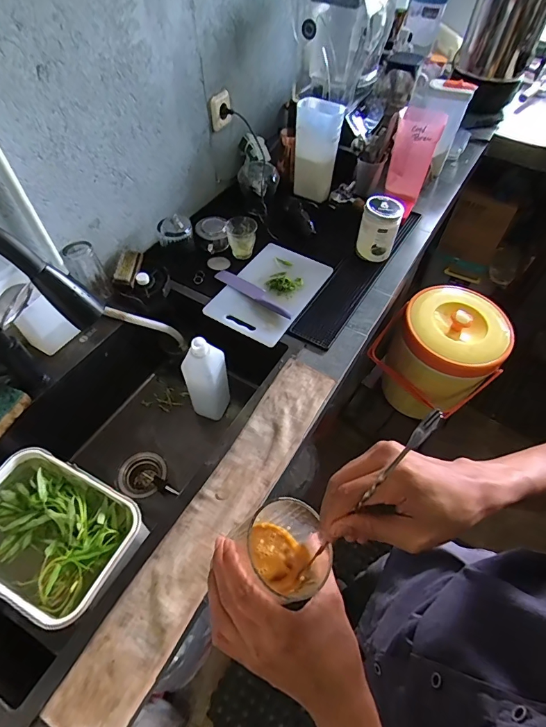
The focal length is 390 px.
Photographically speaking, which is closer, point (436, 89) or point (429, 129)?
point (429, 129)

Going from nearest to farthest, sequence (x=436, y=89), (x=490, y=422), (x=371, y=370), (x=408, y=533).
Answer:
(x=408, y=533), (x=436, y=89), (x=371, y=370), (x=490, y=422)

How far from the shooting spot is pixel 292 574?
1.276ft

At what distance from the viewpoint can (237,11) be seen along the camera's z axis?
899 mm

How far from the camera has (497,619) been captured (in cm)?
34.6

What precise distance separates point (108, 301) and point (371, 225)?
2.066 feet

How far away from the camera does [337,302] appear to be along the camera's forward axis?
936 mm

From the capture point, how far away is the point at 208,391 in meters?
0.841

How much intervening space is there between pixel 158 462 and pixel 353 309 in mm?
582

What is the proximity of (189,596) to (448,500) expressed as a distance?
1.388 ft

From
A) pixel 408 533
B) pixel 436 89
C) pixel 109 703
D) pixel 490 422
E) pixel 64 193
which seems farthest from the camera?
pixel 490 422

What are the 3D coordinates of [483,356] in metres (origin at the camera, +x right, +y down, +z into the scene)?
(0.563, -0.019, 1.043)

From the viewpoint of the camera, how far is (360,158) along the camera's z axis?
108.2 cm

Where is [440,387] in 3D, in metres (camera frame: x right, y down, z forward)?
(0.477, 0.068, 1.110)

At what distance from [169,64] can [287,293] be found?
1.738 feet

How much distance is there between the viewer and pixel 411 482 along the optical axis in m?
0.298

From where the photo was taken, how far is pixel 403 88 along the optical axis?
4.054 ft

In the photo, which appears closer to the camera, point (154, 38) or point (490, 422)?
point (154, 38)

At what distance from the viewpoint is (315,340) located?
869 mm

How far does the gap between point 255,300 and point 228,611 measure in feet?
2.169

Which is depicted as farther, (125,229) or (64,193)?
(125,229)

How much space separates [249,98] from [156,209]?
457 millimetres

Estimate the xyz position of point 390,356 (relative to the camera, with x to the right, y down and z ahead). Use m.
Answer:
(0.395, -0.022, 1.320)
